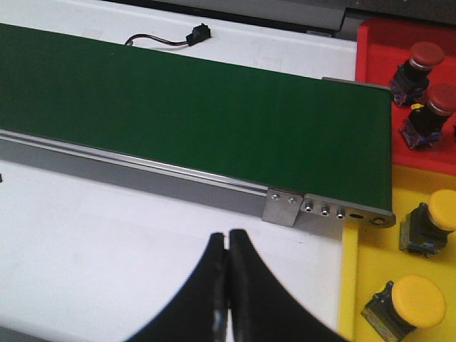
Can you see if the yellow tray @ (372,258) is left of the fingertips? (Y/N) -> N
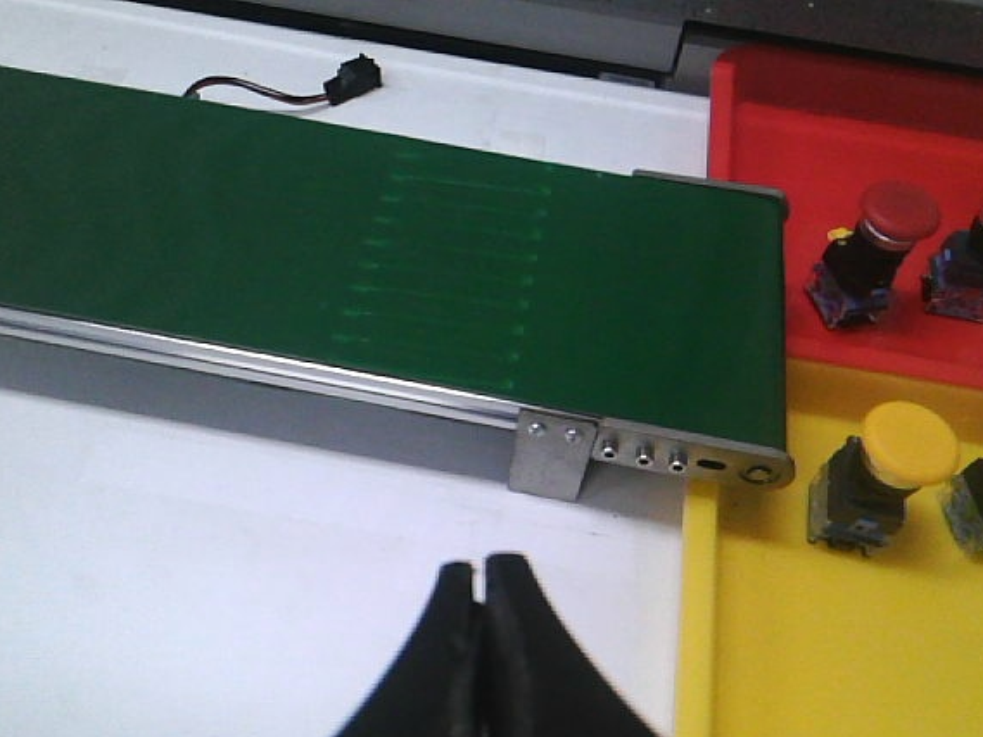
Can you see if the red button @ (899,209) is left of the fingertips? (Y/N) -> N
